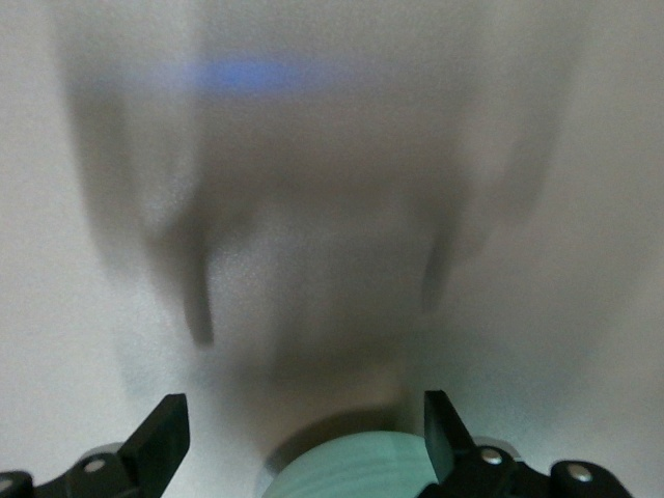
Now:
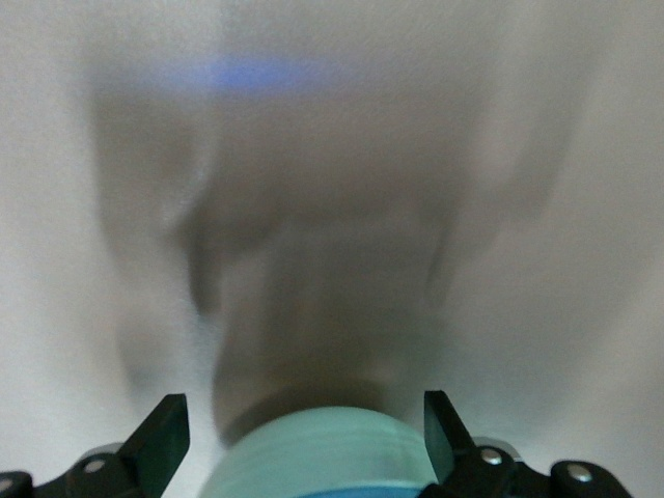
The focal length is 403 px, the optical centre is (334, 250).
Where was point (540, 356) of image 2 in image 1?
[538, 369]
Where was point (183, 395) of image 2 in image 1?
on the gripper
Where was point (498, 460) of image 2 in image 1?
on the gripper
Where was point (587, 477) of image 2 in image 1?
on the gripper
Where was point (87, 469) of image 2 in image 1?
on the gripper
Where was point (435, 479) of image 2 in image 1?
on the gripper
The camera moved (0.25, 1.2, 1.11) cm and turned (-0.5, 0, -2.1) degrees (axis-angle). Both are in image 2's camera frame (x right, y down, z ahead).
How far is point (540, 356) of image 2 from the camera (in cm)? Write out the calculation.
Match in image 1: (538, 369)
Lens distortion: small
Corrected for the turn = (538, 369) rotated by (0.5, 0, 2.1) degrees = (533, 373)
Parallax in y = 373 - 356 = 17 px
Pixels from centre = 373 - 250 = 123 px
Depth = (focal length * move down - pixels from centre * move ahead) / parallax = (403 * 1.2 - 123 * 1.11) / 17 = (483.6 - 136.53) / 17 = 347.07 / 17 = 20.4 cm
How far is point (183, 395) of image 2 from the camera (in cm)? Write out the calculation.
Match in image 1: it moves with the camera, so can't triangulate
Depth by eye ~ 14.4 cm
